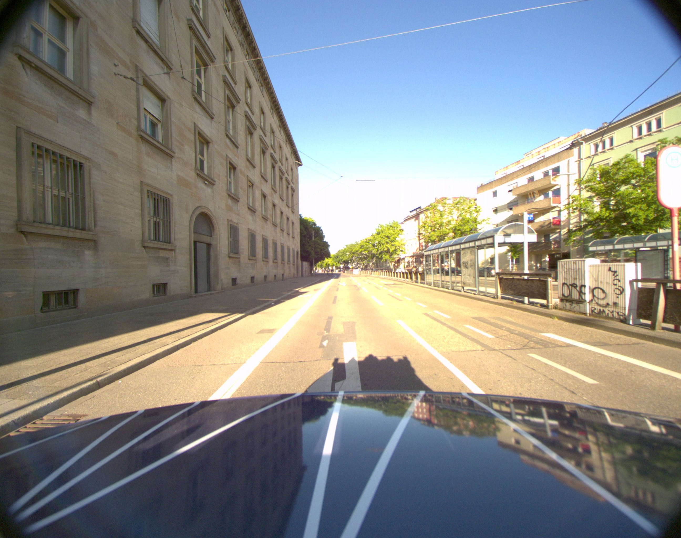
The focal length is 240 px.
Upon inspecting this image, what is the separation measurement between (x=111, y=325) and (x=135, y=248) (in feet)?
10.2

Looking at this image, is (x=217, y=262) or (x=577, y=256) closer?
(x=217, y=262)

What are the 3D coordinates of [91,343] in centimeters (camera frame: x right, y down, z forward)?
(-550, 158, 524)

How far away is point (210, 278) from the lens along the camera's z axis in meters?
14.0

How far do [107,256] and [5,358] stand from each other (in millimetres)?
4064

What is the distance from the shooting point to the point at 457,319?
725cm

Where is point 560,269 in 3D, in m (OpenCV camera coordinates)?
(6.14, -0.06, 6.73)

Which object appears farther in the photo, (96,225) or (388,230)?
(388,230)

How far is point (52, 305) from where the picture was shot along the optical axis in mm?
6223

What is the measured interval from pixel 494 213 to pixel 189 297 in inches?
1771

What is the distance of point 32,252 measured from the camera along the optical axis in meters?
5.74

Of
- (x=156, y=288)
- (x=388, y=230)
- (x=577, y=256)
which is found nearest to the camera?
(x=156, y=288)

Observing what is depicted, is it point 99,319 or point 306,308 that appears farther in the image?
point 306,308

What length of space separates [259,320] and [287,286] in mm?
13861

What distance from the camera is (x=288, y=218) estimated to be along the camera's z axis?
33177 millimetres

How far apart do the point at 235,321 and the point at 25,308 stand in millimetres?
4576

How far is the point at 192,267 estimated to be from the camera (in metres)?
11.8

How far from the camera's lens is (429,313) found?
326 inches

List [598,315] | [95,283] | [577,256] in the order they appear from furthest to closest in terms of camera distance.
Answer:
1. [577,256]
2. [95,283]
3. [598,315]

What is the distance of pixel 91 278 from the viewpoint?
708 cm

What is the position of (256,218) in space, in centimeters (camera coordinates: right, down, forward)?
(-739, -459, 2056)

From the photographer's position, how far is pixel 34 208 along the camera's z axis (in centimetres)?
581

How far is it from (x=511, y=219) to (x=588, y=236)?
408 inches
